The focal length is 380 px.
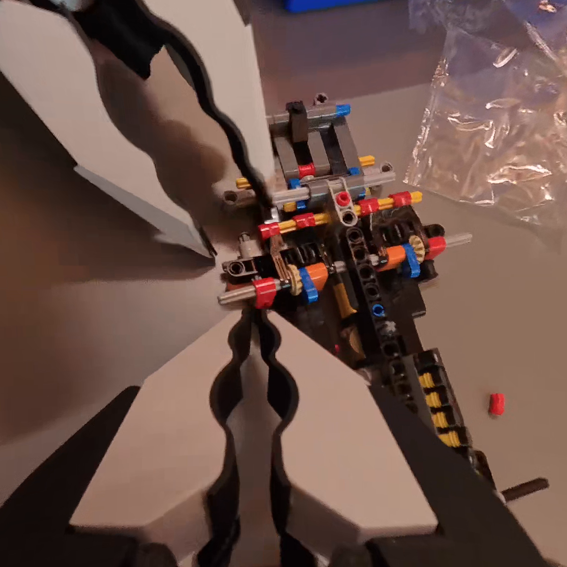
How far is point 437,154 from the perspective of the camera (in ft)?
0.760

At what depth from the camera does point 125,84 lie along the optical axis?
0.207m

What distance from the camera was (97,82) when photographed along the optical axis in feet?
0.429

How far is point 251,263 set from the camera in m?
0.169

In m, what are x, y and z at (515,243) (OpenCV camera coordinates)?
(0.124, -0.018, 0.223)

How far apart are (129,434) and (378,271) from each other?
13.0 cm

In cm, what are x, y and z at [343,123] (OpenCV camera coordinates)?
(2.8, -7.6, 21.1)

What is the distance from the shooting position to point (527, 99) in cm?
25.6

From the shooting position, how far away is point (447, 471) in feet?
0.232

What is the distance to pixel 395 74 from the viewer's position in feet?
0.806

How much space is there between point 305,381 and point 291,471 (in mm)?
28

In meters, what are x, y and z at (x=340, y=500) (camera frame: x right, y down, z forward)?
(0.010, 0.039, 0.063)

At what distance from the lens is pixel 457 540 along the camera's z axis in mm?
58

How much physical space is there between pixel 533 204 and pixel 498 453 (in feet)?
0.455

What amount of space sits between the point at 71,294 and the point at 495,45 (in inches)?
11.03

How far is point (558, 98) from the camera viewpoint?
26.1cm
